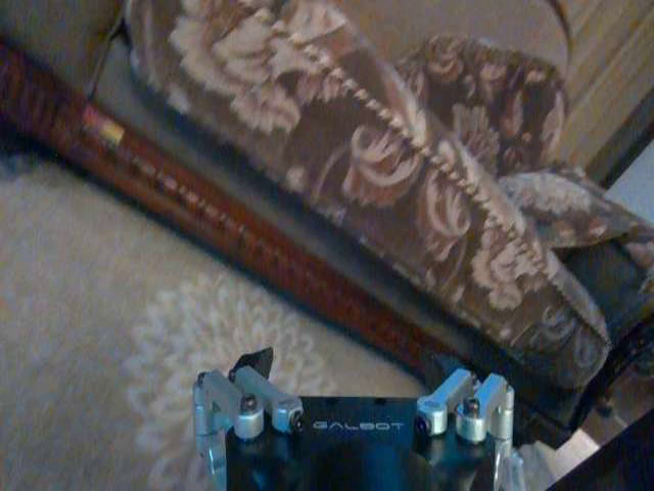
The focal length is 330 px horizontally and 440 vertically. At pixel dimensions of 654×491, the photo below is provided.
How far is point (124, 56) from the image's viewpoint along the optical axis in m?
0.52

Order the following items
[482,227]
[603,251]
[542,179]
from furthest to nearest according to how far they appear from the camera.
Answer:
[542,179]
[603,251]
[482,227]

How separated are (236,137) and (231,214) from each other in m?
0.17

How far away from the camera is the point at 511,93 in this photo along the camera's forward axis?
1.30 meters

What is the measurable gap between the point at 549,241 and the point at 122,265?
3.813ft

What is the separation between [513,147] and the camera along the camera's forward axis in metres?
1.35

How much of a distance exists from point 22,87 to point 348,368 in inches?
29.53

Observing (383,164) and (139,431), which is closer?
(139,431)

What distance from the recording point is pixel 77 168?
64.9 centimetres

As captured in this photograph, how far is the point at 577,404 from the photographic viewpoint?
1.19 m

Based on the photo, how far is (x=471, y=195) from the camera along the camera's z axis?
0.64m

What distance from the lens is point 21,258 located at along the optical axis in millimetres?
489

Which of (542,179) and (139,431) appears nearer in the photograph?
(139,431)

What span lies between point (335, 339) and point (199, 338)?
385mm

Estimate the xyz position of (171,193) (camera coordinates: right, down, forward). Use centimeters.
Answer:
(-29.2, -7.8, 60.1)

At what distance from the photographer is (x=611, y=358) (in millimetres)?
1073

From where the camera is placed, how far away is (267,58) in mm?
472

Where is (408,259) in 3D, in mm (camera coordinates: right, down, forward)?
(149, 12, 644)

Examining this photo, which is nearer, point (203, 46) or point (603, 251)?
point (203, 46)

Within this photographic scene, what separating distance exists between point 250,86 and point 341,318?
0.45 m

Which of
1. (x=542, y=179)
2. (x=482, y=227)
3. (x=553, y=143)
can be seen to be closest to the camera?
(x=482, y=227)

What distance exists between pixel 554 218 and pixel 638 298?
285mm

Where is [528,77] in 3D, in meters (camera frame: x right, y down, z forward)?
(0.779, -0.515, 1.300)
